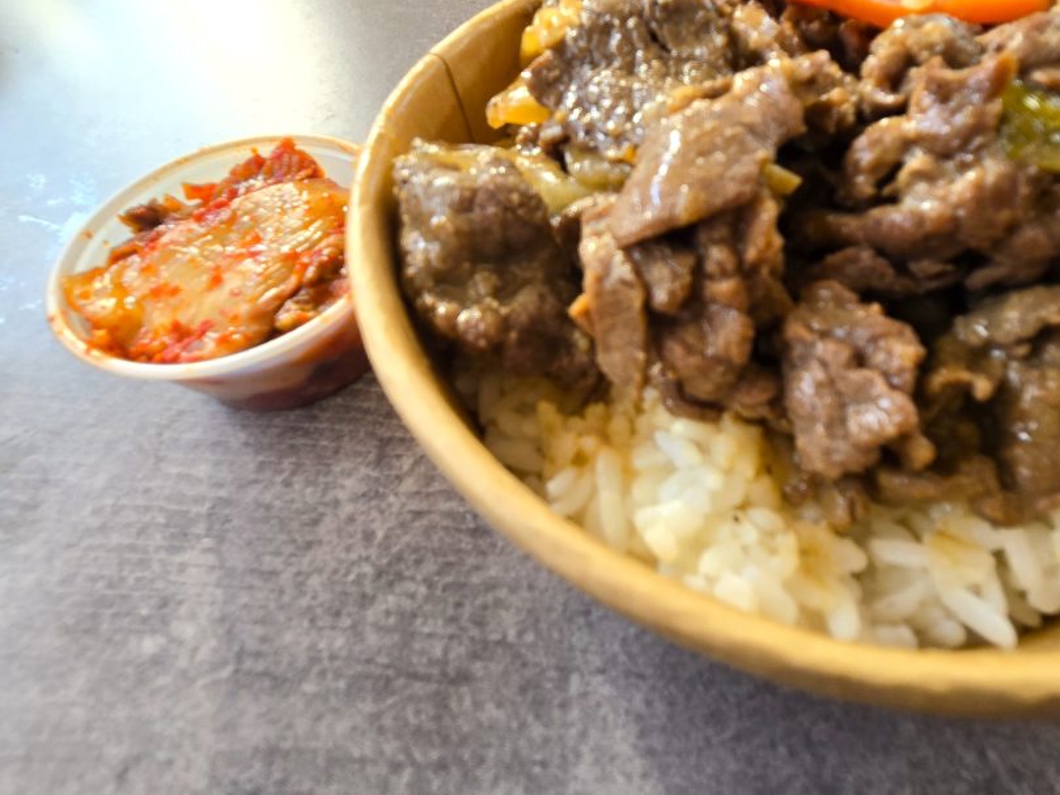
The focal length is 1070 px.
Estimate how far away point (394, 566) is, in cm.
20.0
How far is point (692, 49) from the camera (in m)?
0.201
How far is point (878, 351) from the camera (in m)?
0.163
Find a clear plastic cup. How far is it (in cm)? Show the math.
Position in the image: (247, 368)
Opposite edges: (90, 219), (355, 377)
Apparent span = sqrt((355 - 90)^2 + (377 - 219)^2) = 309 px
Physical span: about 6.3 cm
Distance from the camera = focal length * physical span / apparent span = 1070 * 6.3 / 309 = 21.8 cm
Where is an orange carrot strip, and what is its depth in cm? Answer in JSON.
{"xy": [893, 9], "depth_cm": 20.2}
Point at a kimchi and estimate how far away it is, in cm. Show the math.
Position in the image: (219, 266)
Opposite edges: (90, 330), (347, 200)
Apparent span = sqrt((347 - 90)^2 + (330 - 200)^2) = 288 px
Physical span: about 5.9 cm
Distance from the camera = focal length * physical span / apparent span = 1070 * 5.9 / 288 = 21.9 cm
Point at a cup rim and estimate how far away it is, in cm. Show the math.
Position in the image: (211, 364)
Opposite edges: (63, 345), (350, 187)
Apparent span = sqrt((350 - 63)^2 + (345 - 187)^2) = 328 px
Physical span: about 6.3 cm
Distance from the camera = focal length * physical span / apparent span = 1070 * 6.3 / 328 = 20.6 cm
